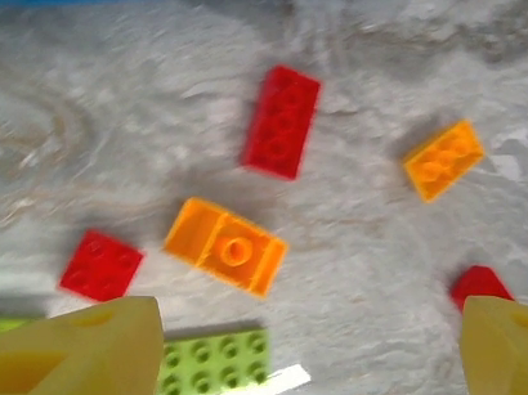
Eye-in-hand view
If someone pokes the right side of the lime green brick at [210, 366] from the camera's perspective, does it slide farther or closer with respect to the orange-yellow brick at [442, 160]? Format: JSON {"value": "farther"}
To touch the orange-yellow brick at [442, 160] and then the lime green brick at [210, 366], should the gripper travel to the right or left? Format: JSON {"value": "left"}
